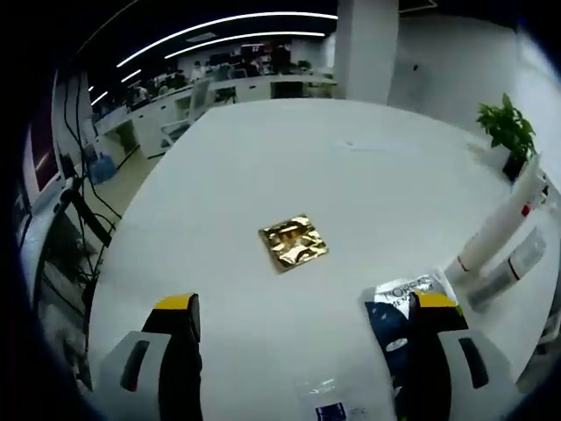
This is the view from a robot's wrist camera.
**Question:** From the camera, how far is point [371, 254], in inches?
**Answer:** Approx. 7.8 inches.

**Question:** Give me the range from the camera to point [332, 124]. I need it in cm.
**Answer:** Approx. 48.6 centimeters.

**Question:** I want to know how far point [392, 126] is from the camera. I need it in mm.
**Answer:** Approx. 536 millimeters.

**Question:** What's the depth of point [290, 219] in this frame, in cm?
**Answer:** Approx. 23.6 centimeters.

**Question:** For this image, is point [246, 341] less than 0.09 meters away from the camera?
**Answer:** No.

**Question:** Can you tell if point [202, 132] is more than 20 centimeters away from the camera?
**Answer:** Yes.

